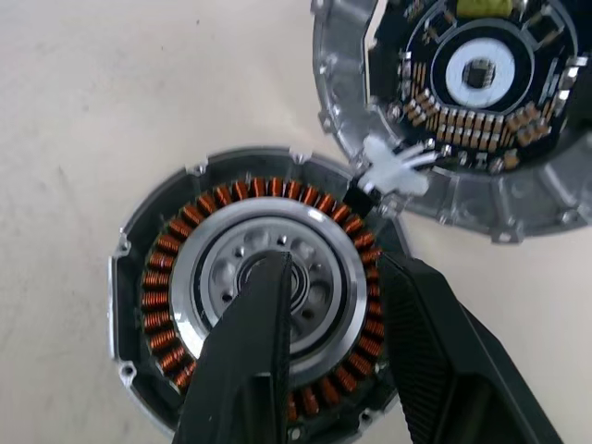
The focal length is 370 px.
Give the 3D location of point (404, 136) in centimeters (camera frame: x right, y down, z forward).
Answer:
(3.4, -2.6, 11.2)

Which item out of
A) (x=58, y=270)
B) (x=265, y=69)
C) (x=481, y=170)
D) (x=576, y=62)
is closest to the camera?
(x=576, y=62)

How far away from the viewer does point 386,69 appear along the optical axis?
105 mm

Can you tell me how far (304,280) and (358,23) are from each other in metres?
0.074

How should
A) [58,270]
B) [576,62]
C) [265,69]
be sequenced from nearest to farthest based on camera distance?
1. [576,62]
2. [58,270]
3. [265,69]

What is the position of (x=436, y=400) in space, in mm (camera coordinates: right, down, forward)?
(24, 30, 62)

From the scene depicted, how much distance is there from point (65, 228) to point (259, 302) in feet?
0.325

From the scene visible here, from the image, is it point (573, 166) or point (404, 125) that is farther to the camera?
point (404, 125)

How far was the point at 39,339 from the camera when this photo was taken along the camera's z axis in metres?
0.119

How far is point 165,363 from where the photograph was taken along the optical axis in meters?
0.100

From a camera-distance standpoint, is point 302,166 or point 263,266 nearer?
point 263,266

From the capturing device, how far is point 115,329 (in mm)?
96

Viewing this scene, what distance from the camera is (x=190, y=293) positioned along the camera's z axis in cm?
10.8

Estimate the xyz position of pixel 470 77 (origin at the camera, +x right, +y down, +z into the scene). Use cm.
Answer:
(4.5, -3.7, 9.4)

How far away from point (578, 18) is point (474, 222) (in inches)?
2.12

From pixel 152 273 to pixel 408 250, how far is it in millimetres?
79

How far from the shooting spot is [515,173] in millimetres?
98

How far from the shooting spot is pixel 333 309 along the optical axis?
11.1 centimetres

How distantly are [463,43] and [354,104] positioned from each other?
33mm

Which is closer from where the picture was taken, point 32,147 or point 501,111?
point 501,111

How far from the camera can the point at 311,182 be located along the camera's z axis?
0.436 ft

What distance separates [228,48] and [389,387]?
0.167 m

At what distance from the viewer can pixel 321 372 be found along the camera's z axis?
105mm
